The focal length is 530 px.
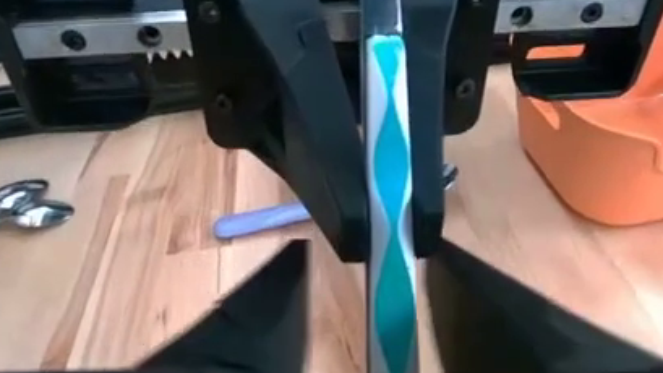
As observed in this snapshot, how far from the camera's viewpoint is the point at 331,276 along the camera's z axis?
1.025ft

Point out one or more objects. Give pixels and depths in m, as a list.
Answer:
- handle [386, 156]: 0.086 m

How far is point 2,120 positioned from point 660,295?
1.728 ft

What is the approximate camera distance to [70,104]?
6.13 inches

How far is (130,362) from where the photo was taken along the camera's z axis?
28.2 cm

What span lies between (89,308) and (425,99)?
286mm

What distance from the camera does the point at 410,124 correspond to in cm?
9.4

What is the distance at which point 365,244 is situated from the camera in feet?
0.279

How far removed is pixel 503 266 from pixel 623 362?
0.834 feet

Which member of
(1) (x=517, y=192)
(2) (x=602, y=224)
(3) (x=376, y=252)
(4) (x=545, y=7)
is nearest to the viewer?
(3) (x=376, y=252)

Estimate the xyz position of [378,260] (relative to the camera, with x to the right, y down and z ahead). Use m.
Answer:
(0.007, 0.012, 0.083)

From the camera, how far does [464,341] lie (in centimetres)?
8.3

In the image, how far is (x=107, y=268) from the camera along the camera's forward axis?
33.8 cm

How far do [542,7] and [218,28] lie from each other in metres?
0.088

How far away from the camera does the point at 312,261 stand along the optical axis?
323mm

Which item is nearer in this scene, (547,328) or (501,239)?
(547,328)

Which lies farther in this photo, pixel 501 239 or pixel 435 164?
pixel 501 239

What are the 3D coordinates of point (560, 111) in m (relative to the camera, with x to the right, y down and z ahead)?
(0.128, -0.042, 0.295)
